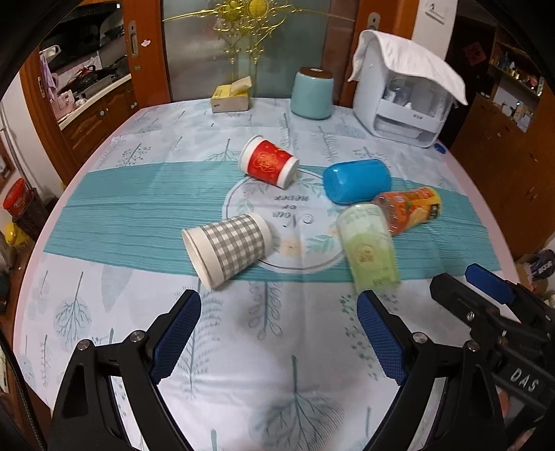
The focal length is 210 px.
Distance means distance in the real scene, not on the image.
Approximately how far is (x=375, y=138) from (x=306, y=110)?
19.9 centimetres

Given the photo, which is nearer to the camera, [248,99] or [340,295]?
[340,295]

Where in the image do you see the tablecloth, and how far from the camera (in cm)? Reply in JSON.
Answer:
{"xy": [277, 364], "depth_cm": 19.5}

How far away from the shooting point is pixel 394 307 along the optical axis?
236 millimetres

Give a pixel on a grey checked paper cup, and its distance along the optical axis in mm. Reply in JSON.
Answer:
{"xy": [227, 249], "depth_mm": 205}

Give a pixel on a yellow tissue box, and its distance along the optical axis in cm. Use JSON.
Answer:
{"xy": [230, 95], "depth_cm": 47.5}

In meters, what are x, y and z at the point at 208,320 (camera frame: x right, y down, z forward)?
(-0.075, 0.094, 0.217)

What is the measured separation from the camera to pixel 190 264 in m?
0.25

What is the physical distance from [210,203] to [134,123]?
490mm

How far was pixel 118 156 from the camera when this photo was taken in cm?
38.5

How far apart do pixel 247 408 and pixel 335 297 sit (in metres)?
0.16

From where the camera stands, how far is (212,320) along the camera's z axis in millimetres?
217

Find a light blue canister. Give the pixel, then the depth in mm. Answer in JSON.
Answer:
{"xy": [312, 92], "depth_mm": 441}

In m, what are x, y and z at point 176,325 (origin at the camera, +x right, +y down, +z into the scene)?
(-0.045, 0.040, 0.082)

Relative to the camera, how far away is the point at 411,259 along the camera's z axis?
279 millimetres

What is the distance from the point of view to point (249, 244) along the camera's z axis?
220mm

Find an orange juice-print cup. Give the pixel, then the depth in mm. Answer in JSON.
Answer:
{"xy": [409, 210], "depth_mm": 260}

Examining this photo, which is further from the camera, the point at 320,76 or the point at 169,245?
the point at 320,76

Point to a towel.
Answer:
[414, 57]

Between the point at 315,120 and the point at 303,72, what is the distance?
0.455 feet

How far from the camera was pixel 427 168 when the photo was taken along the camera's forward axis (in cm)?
43.8

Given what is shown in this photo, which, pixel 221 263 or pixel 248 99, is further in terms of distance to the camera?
pixel 248 99

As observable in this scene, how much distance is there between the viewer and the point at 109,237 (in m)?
0.26
